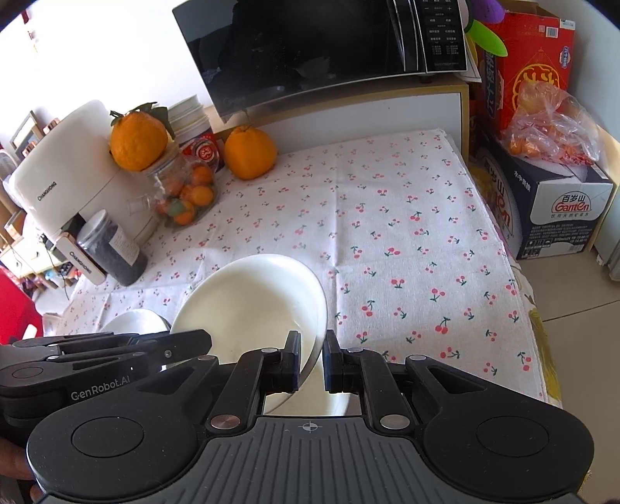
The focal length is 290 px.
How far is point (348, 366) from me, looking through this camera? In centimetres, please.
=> The camera is 9.5 centimetres from point (348, 366).
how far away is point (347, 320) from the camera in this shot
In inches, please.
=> About 10.8 inches.
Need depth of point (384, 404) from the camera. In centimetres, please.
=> Somewhere near 6.3 centimetres.
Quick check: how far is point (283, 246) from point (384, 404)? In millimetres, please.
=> Somewhere around 312 millimetres.
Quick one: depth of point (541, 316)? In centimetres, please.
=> It's 47.6 centimetres away.
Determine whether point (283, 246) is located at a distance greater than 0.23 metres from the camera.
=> yep
